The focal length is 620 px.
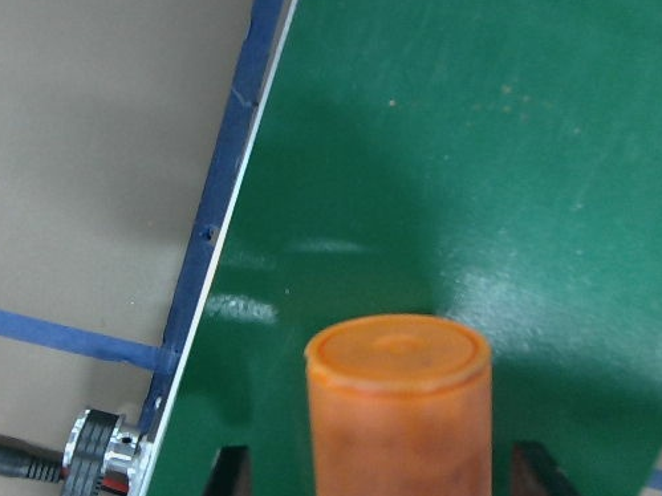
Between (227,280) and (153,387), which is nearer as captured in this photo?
(227,280)

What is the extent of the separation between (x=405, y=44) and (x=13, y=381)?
19.3cm

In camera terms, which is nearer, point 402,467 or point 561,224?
point 402,467

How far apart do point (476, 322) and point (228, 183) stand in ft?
0.35

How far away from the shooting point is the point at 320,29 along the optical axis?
0.15 metres

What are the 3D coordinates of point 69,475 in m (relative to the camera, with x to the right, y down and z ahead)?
(-0.086, 0.075, 0.201)

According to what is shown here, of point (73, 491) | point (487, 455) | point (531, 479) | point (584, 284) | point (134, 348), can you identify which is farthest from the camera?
point (134, 348)

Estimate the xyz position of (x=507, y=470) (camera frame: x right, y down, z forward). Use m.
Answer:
(0.053, 0.067, 0.185)

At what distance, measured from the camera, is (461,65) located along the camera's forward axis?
15.9 centimetres

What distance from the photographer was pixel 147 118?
22.2 centimetres

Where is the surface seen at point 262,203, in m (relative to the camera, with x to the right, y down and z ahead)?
(-0.018, -0.012, 0.161)

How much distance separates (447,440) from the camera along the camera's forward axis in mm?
146

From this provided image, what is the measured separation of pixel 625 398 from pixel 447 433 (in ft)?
0.24

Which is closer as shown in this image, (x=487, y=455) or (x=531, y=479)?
(x=531, y=479)

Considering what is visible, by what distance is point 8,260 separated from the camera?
227mm

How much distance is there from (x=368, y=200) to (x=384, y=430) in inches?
2.32

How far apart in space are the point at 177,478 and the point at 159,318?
76mm

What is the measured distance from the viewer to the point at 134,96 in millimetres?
220

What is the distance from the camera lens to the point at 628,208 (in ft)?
0.57

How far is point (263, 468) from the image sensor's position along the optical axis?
17.9cm

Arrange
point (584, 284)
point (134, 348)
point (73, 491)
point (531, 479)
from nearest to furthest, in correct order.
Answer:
point (531, 479), point (584, 284), point (73, 491), point (134, 348)

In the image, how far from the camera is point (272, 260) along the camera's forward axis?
0.541ft

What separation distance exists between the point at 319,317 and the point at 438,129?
0.06 metres
